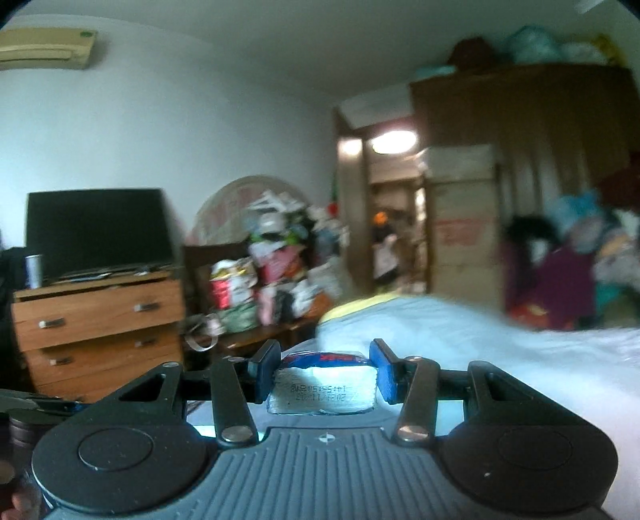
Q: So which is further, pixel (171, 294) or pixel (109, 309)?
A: pixel (171, 294)
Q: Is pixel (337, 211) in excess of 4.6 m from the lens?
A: no
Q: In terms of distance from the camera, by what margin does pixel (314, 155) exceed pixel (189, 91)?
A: about 0.95 m
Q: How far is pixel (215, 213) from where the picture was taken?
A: about 1.87 m
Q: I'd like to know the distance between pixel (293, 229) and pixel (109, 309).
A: about 1.35 m
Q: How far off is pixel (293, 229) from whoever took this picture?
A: about 2.07 m
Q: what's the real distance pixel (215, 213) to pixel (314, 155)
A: about 1.17 m
